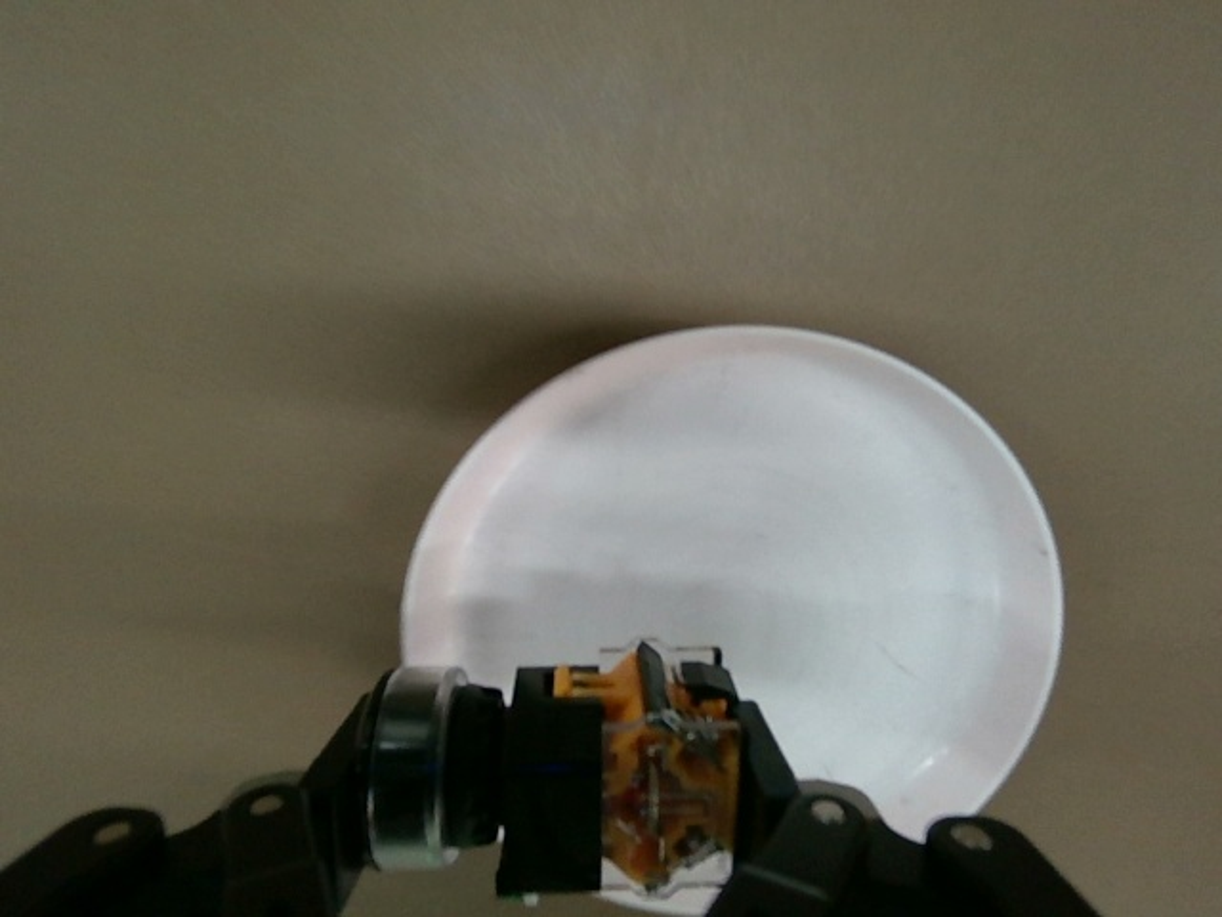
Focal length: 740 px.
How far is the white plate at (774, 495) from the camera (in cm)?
20.0
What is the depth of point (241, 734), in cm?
22.9
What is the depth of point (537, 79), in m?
0.180
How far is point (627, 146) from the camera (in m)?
0.184
